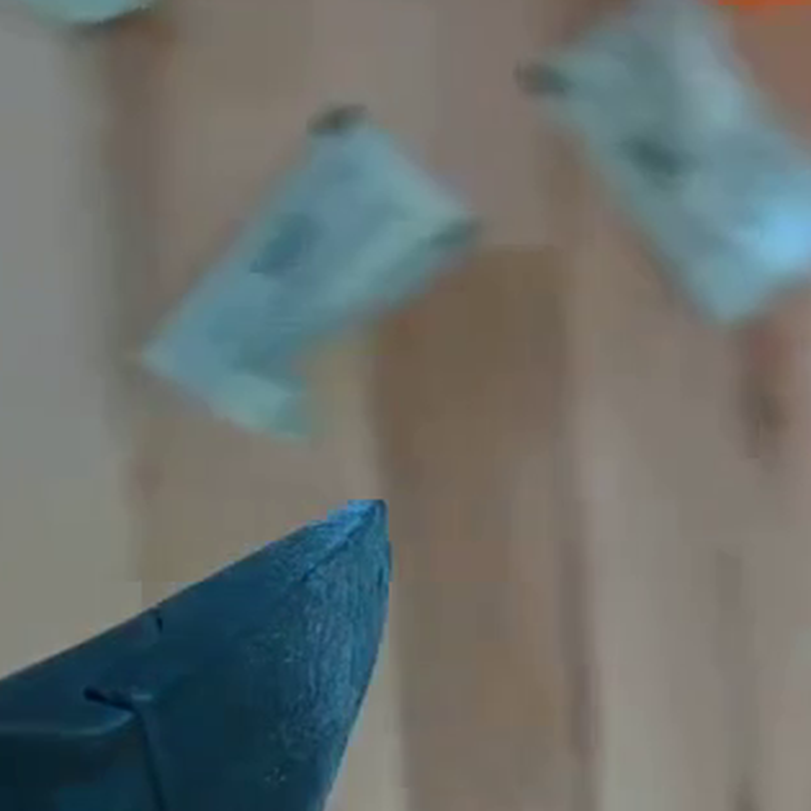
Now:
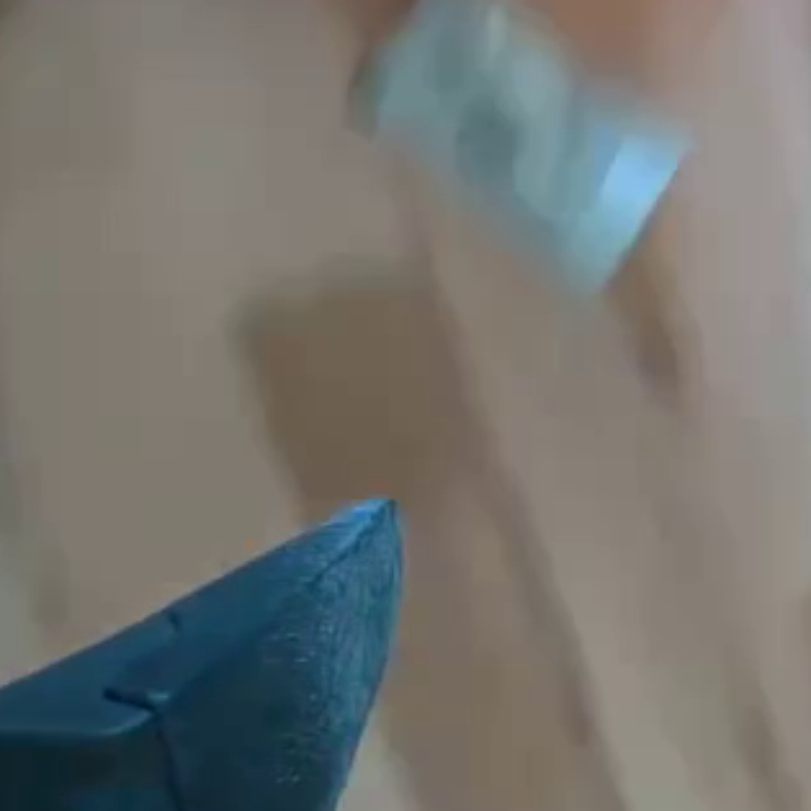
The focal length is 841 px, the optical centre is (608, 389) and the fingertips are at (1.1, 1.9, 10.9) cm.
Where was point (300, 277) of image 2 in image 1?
[439, 238]
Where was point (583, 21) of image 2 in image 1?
[784, 69]
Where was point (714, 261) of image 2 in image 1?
out of view
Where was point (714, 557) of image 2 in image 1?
[757, 627]
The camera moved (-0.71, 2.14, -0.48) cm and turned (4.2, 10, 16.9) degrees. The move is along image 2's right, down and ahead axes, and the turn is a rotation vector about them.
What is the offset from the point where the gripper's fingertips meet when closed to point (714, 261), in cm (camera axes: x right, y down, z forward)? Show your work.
In image 1: out of view, so can't triangulate
Estimated depth ≈ 18.6 cm
Right of the camera = (x - centre x) * depth / focal length = (714 - 608) * 18.6 / 841 = 2.3 cm
Down from the camera = (y - centre y) * depth / focal length = (261 - 389) * 18.6 / 841 = -2.8 cm
From the fingertips = (right, down, depth) - fingertips = (2.3, -2.8, 18.6) - (1.1, 1.9, 10.9) = (1.2, -4.7, 7.7) cm
Between the fingers? no
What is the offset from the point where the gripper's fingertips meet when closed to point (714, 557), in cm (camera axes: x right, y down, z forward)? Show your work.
In image 1: (757, 627)
Lens distortion: small
Corrected for the turn = (757, 627) rotated by (-4.2, -10, -16.9) degrees = (684, 655)
Parallax in y = 655 - 557 = 98 px
Pixels from centre = 655 - 389 = 266 px
Depth = (focal length * move down - pixels from centre * move ahead) / parallax = (841 * 2.14 - 266 * (-0.48)) / 98 = (1799.74 - (-127.68)) / 98 = 1927.42 / 98 = 19.7 cm
Right of the camera = (x - centre x) * depth / focal length = (714 - 608) * 19.7 / 841 = 2.5 cm
Down from the camera = (y - centre y) * depth / focal length = (557 - 389) * 19.7 / 841 = 3.9 cm
From the fingertips = (right, down, depth) - fingertips = (2.5, 3.9, 19.7) - (1.1, 1.9, 10.9) = (1.4, 2.0, 8.8) cm
Between the fingers? no
